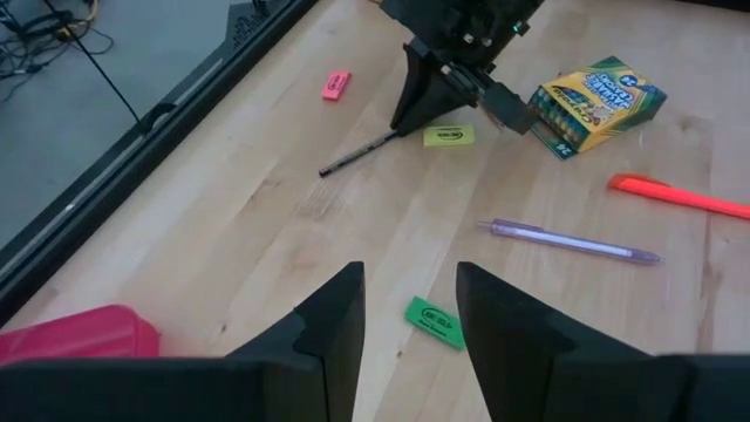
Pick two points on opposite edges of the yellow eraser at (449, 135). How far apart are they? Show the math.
Physical size ≈ 5.0 cm
Opposite edges: (423, 136), (473, 135)
Size in pixels = √((473 − 423)² + (136 − 135)²) = 50 px
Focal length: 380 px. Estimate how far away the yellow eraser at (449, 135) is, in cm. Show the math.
Distance from the camera = focal length × physical size ÷ size in pixels = 380 × 5.0 ÷ 50 = 38.0 cm
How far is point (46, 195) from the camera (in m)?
1.465
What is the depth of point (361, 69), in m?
0.443
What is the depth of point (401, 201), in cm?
34.5
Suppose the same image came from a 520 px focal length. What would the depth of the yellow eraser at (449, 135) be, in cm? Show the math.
Distance from the camera = focal length × physical size ÷ size in pixels = 520 × 5.0 ÷ 50 = 52.0 cm
